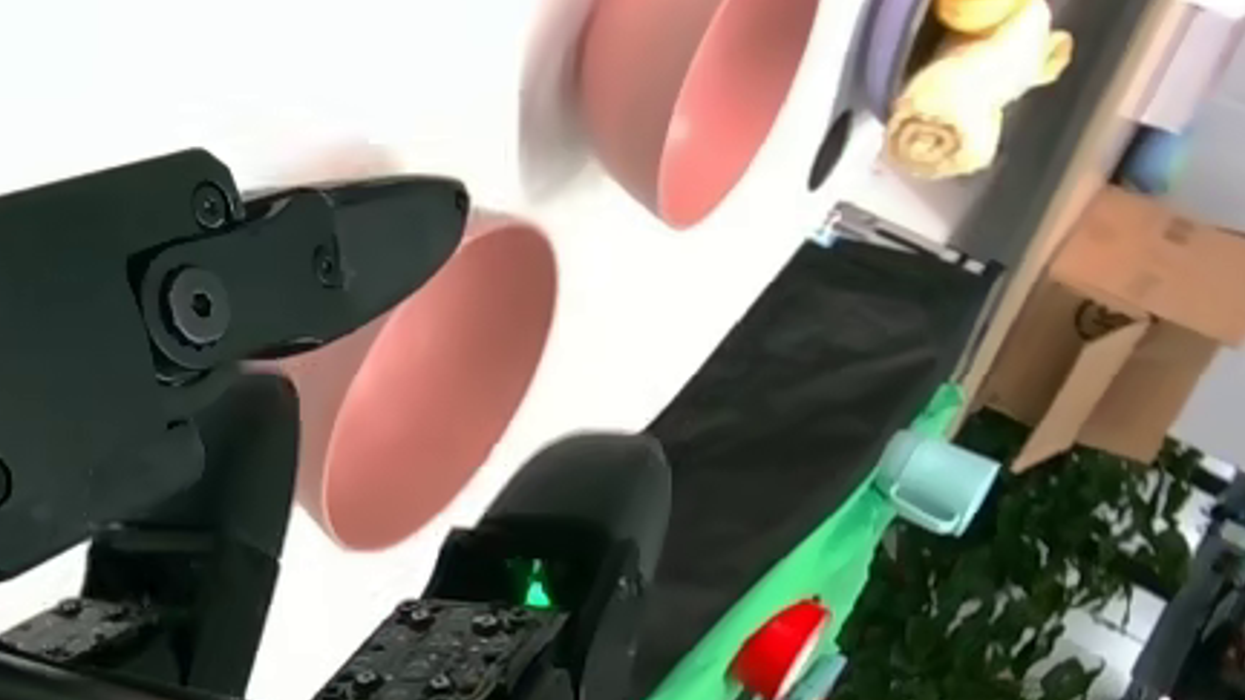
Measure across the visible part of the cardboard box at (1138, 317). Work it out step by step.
Real span: about 44.9 cm
Endpoints: (1050, 456), (1199, 222)
Span in the image = sqrt((1199 - 1050)^2 + (456 - 222)^2) = 277 px
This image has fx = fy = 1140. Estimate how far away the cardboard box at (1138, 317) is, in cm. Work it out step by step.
Depth = focal length * real span / span in the image = 1140 * 44.9 / 277 = 184.8 cm
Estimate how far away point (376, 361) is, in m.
0.386
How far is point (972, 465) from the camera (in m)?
1.041
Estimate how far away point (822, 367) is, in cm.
104.9
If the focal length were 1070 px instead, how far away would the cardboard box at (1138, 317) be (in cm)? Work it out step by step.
Depth = focal length * real span / span in the image = 1070 * 44.9 / 277 = 173.4 cm
